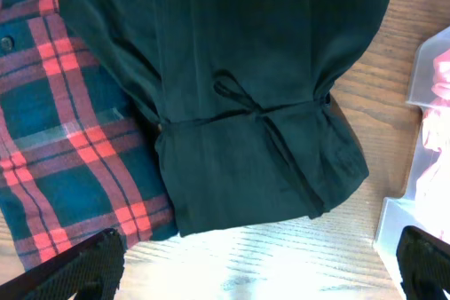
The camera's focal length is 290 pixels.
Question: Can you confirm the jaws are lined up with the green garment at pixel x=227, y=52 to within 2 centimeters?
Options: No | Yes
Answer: No

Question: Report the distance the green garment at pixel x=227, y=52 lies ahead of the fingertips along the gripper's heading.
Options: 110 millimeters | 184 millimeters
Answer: 184 millimeters

